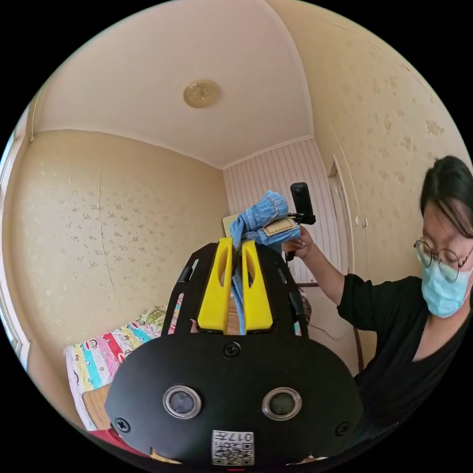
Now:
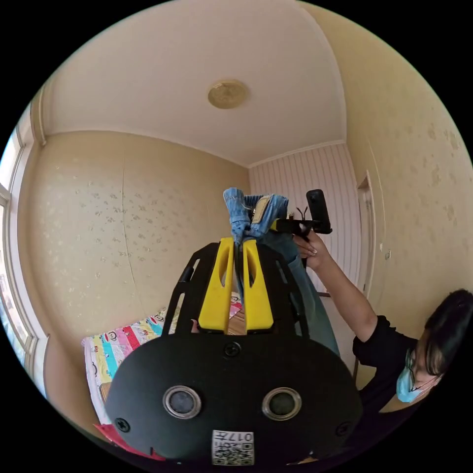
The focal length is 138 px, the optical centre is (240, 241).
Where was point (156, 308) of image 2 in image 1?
[137, 312]
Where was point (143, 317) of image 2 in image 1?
[124, 322]
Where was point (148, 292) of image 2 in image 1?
[126, 295]
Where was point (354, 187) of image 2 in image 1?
[324, 177]
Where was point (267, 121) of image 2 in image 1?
[239, 121]
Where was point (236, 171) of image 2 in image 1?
[210, 172]
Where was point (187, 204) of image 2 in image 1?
[163, 203]
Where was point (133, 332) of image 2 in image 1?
[114, 338]
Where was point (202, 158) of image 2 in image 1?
[177, 159]
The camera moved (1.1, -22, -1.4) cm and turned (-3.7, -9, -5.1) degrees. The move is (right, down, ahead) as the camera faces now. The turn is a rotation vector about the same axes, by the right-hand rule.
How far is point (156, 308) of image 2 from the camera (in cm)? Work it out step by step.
Same point in image 1: (137, 312)
Lens distortion: too large to triangulate
Depth ~ 151.4 cm
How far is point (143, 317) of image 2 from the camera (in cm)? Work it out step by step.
Same point in image 1: (124, 322)
Lens distortion: too large to triangulate
Depth ~ 135.3 cm
